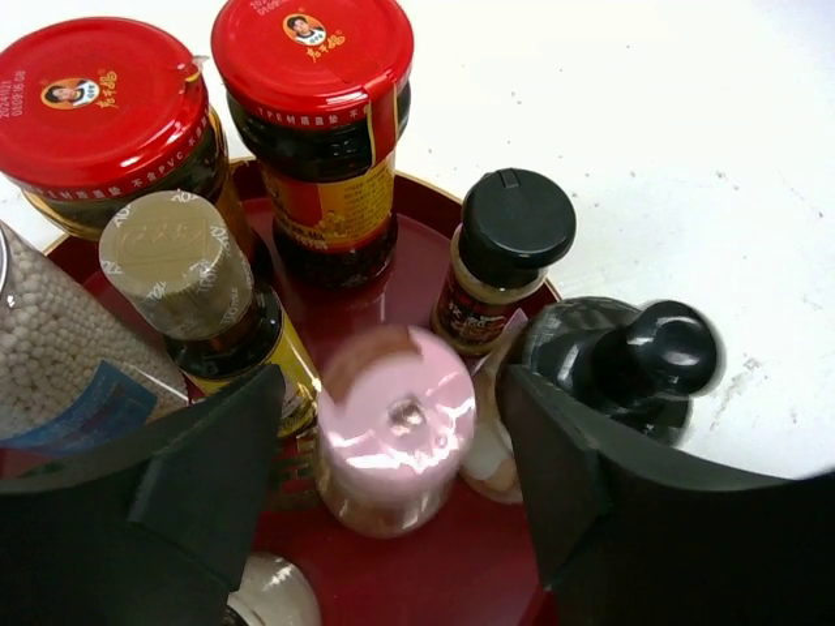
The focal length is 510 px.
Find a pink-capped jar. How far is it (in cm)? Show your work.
Location: (398, 397)
Endpoints: (319, 426), (471, 437)
Apparent span = sqrt((471 - 319)^2 + (437 - 426)^2) = 152 px
Actual span ≈ 4.3 cm
Depth = focal length * actual span / apparent span = 510 * 4.3 / 152 = 14.4 cm
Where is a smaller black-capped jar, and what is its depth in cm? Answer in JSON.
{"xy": [517, 228], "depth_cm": 17.5}
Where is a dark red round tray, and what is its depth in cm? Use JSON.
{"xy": [462, 570], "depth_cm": 23.2}
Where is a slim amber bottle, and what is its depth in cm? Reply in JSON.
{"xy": [170, 253], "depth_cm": 11.3}
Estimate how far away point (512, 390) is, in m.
0.143
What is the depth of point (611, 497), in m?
0.075
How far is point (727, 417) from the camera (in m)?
0.270
